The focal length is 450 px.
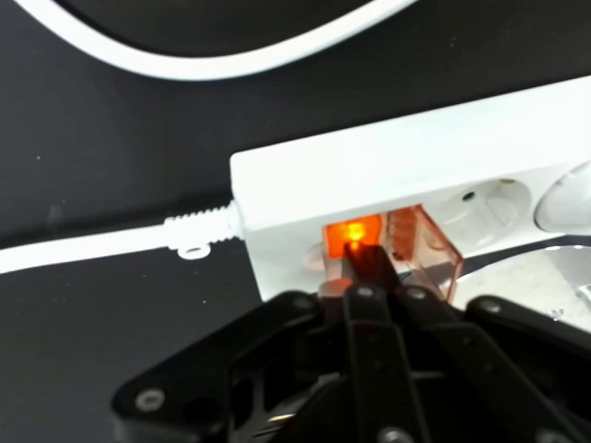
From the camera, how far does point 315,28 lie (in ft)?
0.475

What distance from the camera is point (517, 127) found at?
16.6 cm

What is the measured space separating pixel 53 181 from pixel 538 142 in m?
0.175

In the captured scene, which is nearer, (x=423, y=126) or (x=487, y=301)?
(x=487, y=301)

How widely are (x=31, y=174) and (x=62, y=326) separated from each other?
0.332ft

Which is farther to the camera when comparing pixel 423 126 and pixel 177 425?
pixel 423 126

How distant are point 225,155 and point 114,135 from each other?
0.040m

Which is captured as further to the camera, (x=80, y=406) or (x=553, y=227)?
(x=80, y=406)

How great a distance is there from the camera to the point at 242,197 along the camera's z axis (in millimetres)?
162

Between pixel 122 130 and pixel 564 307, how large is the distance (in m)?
0.277

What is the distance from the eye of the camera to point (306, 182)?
0.162 metres

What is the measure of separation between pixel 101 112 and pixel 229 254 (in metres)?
0.090

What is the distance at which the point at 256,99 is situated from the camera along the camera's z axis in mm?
160

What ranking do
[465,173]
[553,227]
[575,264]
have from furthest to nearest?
[575,264], [553,227], [465,173]

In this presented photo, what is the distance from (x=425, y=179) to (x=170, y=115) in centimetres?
9.1

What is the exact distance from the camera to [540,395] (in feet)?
0.263

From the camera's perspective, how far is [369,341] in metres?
0.098

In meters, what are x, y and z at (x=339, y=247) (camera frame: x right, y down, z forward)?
(0.016, 0.009, 0.168)

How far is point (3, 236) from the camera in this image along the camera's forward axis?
0.587ft

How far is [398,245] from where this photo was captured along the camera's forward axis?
0.571 ft

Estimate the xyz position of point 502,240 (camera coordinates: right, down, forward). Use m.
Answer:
(0.082, 0.008, 0.183)

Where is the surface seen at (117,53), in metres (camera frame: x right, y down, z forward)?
(-0.053, -0.050, 0.134)

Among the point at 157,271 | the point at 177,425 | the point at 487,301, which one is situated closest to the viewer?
the point at 177,425
